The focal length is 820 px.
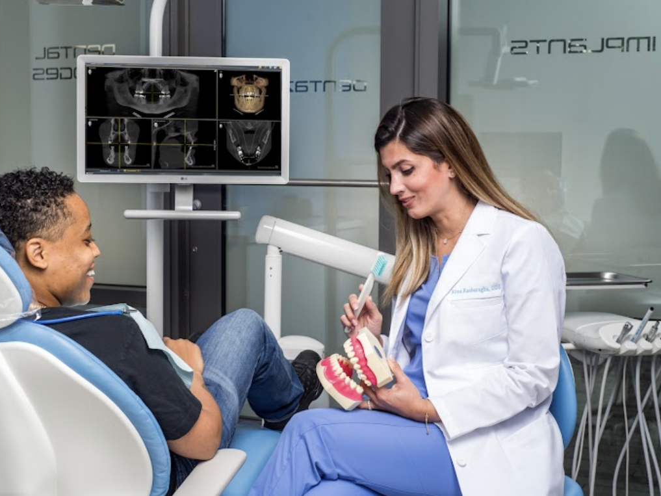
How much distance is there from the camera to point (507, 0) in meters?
2.51

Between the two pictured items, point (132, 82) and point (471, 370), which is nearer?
point (471, 370)

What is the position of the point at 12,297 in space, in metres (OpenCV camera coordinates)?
(-0.43, 0.07, 1.11)

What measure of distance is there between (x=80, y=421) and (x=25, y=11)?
86.1 inches

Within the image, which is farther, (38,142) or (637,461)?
(38,142)

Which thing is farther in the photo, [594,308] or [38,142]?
[38,142]

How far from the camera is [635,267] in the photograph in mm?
2447

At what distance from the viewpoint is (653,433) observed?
2447 millimetres

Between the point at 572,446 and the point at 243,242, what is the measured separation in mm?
1248

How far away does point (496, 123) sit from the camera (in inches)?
99.8

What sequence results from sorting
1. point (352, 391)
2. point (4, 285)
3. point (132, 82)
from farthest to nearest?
point (132, 82) → point (352, 391) → point (4, 285)

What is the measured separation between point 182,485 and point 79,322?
0.97 ft

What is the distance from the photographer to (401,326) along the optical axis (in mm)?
1677

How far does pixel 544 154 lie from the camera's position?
2505mm

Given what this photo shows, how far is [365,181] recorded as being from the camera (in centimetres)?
267

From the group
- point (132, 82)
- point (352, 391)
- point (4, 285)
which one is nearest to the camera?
point (4, 285)

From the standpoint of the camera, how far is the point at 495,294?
1.51 meters

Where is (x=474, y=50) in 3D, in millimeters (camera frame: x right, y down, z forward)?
(448, -613, 2554)

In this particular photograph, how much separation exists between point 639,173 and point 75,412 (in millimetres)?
1839

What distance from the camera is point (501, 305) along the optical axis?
150 cm

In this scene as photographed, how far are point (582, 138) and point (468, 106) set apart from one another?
0.36 metres

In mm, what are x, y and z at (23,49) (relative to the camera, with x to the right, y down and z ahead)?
(-1098, -710, 2935)

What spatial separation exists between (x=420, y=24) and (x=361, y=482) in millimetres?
1602
